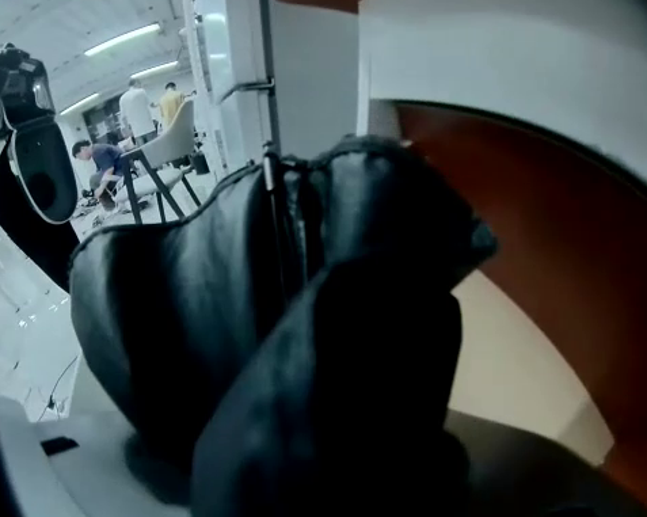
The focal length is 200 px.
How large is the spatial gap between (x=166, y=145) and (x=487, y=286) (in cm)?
113.7

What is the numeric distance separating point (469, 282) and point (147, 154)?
1132 millimetres

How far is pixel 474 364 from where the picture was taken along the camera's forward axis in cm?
13.7

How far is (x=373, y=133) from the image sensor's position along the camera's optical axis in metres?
0.15

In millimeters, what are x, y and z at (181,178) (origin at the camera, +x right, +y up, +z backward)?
(-755, 460, -935)

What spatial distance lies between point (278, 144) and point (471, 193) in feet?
0.92

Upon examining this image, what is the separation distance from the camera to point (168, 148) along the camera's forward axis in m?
0.73

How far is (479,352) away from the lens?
14.1 cm

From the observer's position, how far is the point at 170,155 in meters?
0.75

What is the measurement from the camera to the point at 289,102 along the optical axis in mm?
280

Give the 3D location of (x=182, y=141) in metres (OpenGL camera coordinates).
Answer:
(-0.650, 0.584, -0.792)

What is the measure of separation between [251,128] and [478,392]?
40.6cm

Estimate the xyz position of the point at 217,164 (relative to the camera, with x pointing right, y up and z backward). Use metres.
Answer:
(-0.402, 0.379, -0.714)

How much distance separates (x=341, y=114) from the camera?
33.1 cm

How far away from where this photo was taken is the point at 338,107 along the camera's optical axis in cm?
32.2

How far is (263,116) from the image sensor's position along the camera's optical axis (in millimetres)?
273
